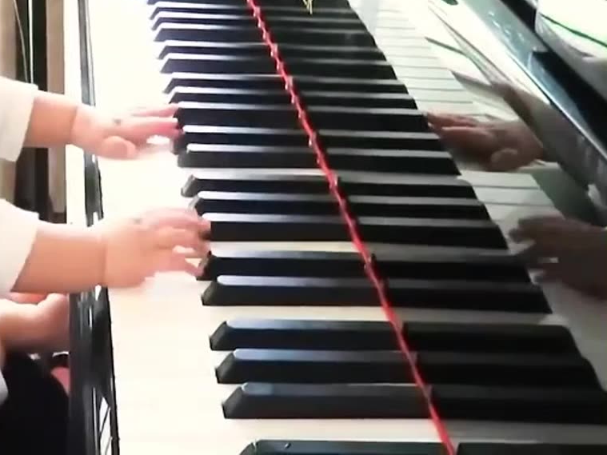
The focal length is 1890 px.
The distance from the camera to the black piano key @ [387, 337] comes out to 48.7 cm.
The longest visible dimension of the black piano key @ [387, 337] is 9.3 cm.
